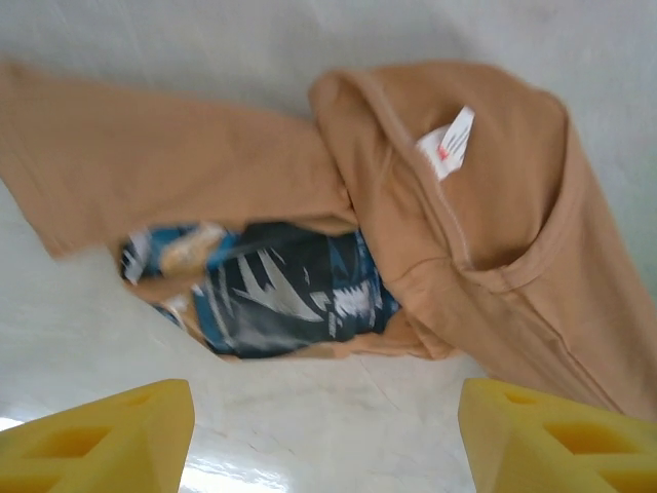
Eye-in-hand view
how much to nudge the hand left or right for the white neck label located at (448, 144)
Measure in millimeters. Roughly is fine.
Right by 69mm
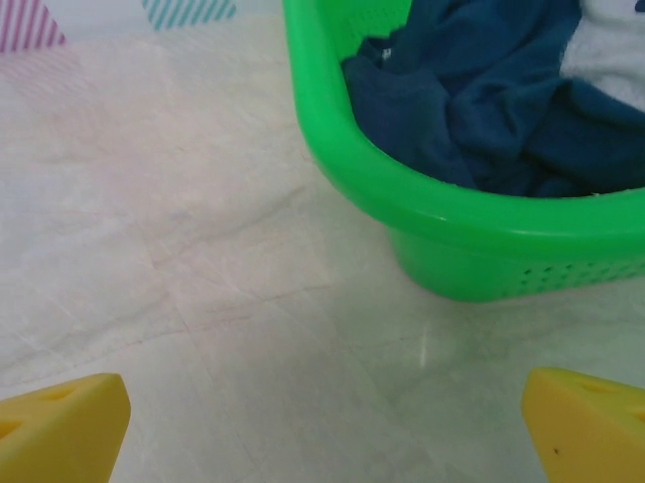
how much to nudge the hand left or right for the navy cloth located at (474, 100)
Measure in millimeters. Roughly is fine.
Right by 72mm
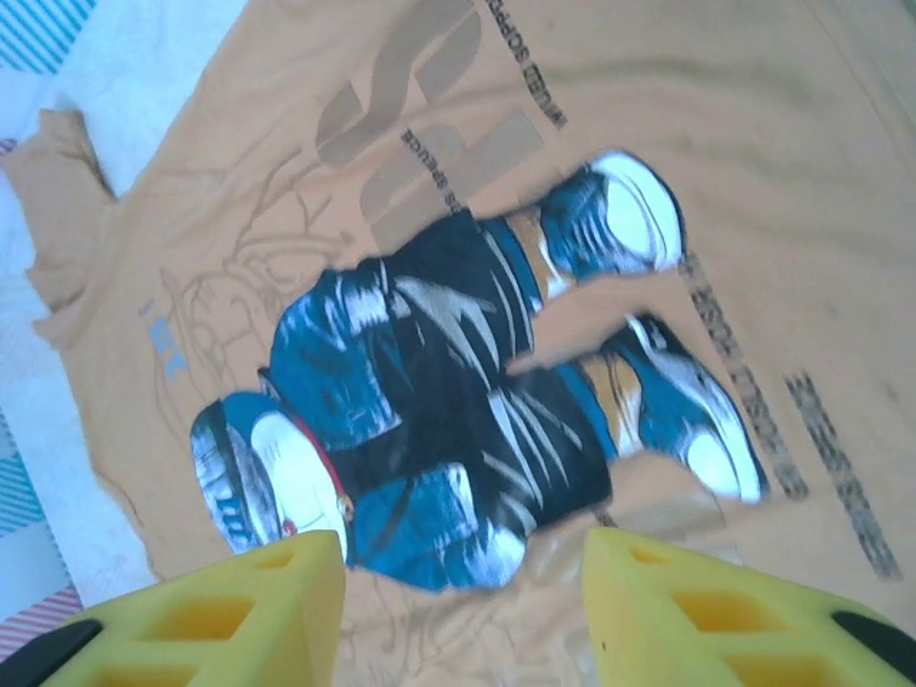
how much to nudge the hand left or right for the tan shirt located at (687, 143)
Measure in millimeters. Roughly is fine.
Right by 81mm
